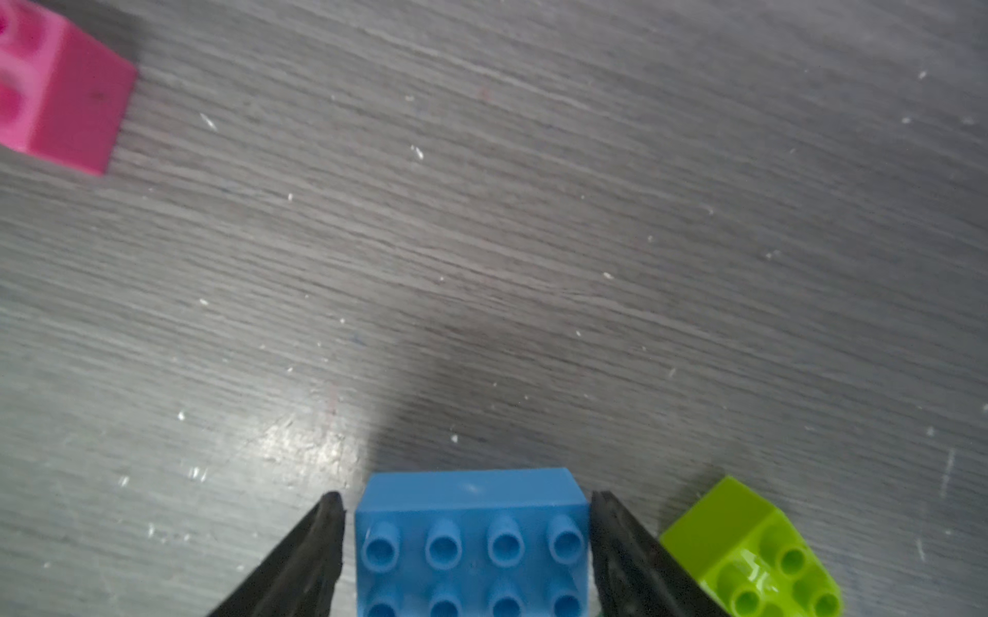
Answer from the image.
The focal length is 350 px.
Is the gripper going to be short of the pink brick at (73, 129) even after moving 2 centimetres in the direction it points? Write 1 for yes and 0 for no.
1

up or down in the cam view to aim at the pink brick at (73, 129)
Up.

How far would the fingers have to move in a straight line to touch the lime-green brick at (736, 543)? Spell it out.
Seven centimetres.

what depth is the blue brick at (471, 543) at
Spell it out.
Eight centimetres.

To get my fingers lined up with the pink brick at (73, 129), which way and how far do I move sideways? Spell it out.
Left ten centimetres.

